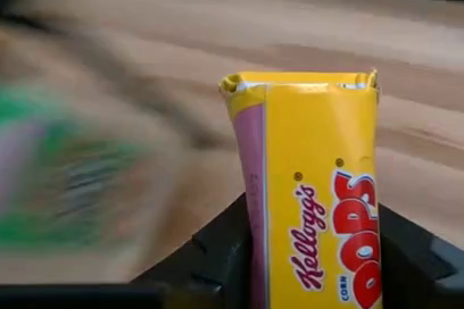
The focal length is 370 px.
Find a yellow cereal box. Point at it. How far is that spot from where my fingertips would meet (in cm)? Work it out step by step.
Where the fingertips would meet: at (307, 205), depth ≈ 10.9 cm
Yellow cereal box: at (315, 220), depth ≈ 7.1 cm
Forward = object depth - fingertip depth = 7.1 - 10.9 = -3.8 cm
Right of the fingertips ≈ -0.2 cm
Down from the fingertips ≈ -0.3 cm
Distance = √(forward² + right² + down²) = √((-3.8)² + (-0.2)² + (-0.3)²) = 3.8 cm
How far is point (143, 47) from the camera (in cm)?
39.8
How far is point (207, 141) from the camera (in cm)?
34.1
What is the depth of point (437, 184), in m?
0.279
